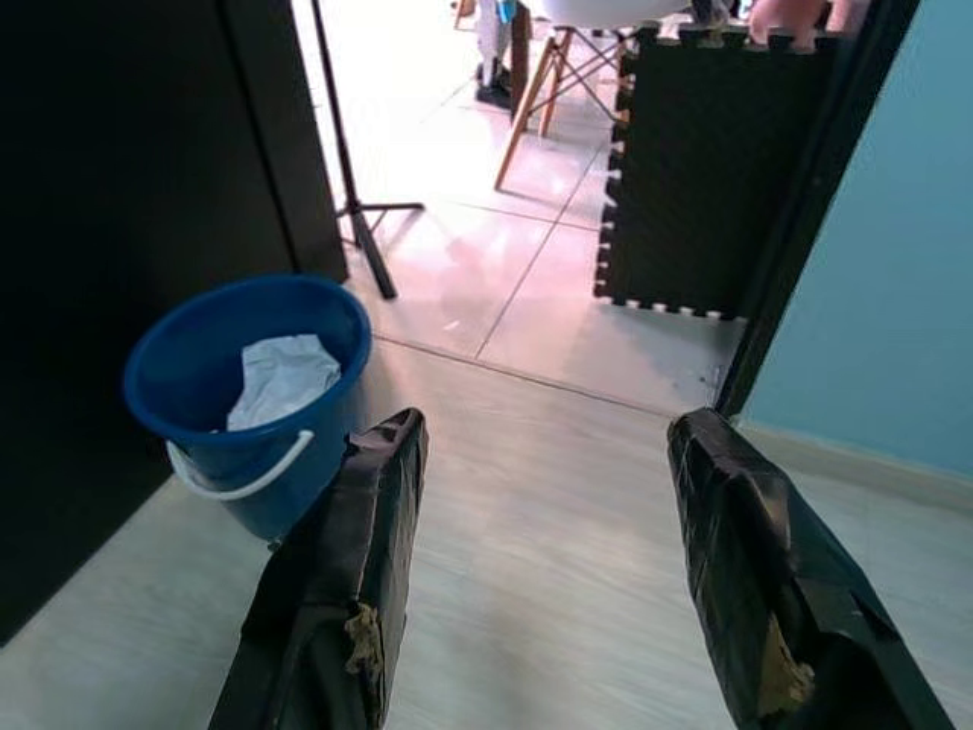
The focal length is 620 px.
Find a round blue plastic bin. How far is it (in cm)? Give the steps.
Location: (268, 470)
Opposite edges: (180, 476), (339, 286)
Apparent size = sqrt((339 - 180)^2 + (476 - 286)^2) = 248 px
Physical size: about 32.5 cm
Distance from the camera = focal length * physical size / apparent size = 620 * 32.5 / 248 = 81.2 cm
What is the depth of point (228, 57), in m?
0.877
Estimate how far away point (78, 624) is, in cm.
83.7
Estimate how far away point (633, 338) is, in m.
1.208
